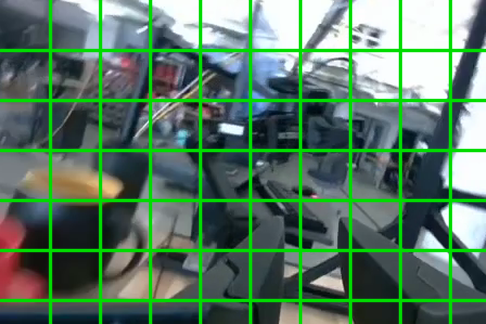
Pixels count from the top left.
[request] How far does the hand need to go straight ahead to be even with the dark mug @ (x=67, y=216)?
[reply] 196 mm
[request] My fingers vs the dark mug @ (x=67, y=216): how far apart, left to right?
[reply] left by 211 mm
